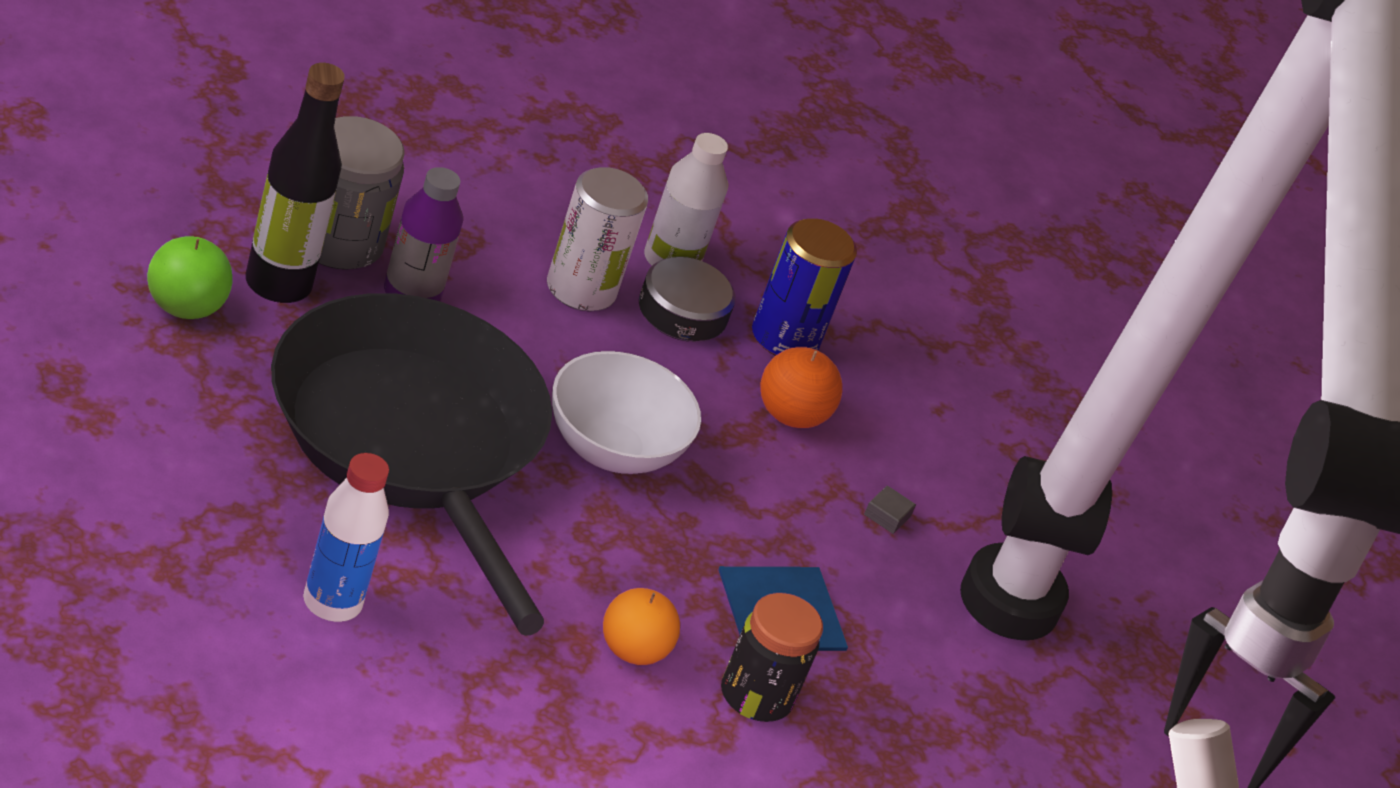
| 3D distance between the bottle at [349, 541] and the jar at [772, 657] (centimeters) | 34 |
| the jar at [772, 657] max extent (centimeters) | 11 |
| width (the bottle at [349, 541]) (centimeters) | 5 |
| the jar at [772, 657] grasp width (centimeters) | 6 |
